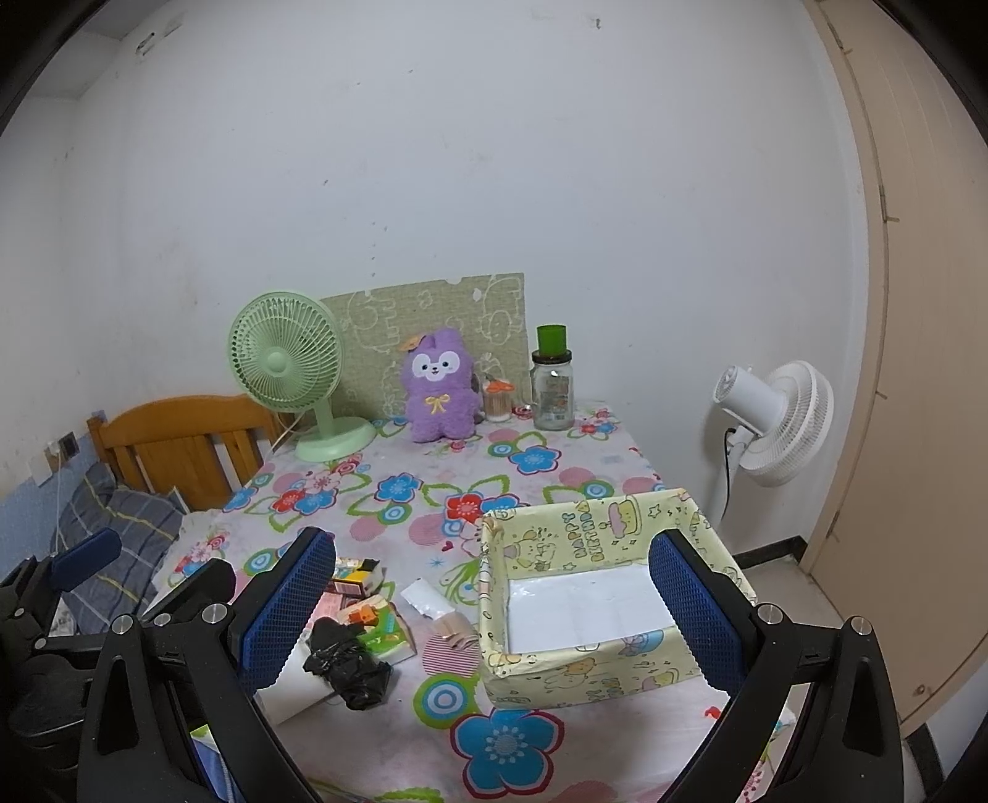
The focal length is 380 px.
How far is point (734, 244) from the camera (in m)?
0.677
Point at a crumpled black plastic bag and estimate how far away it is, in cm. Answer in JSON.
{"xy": [346, 658], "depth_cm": 24.7}
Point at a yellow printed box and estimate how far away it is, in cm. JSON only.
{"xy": [606, 618], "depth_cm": 30.9}
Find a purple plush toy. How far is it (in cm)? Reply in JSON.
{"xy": [440, 386], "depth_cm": 69.0}
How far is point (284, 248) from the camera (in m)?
0.675
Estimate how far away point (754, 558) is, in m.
1.106
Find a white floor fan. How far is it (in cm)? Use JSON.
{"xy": [772, 420], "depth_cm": 63.7}
